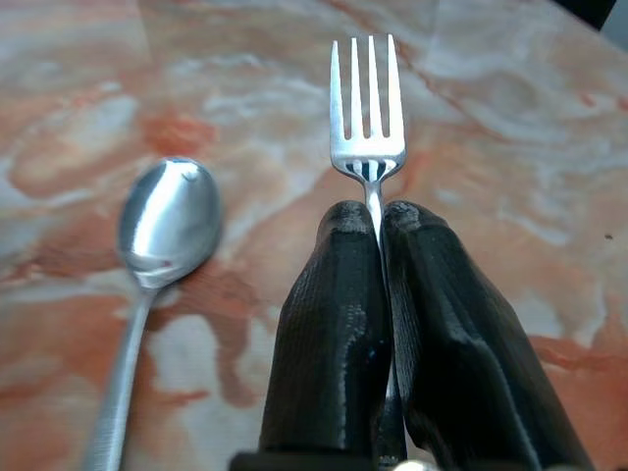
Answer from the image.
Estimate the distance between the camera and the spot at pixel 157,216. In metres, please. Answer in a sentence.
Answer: The spot at pixel 157,216 is at a depth of 0.156 m.
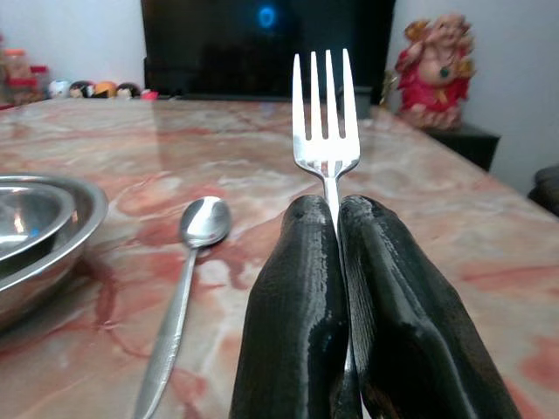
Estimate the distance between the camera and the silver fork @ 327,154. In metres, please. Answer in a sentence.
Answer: The silver fork @ 327,154 is at a depth of 0.130 m.
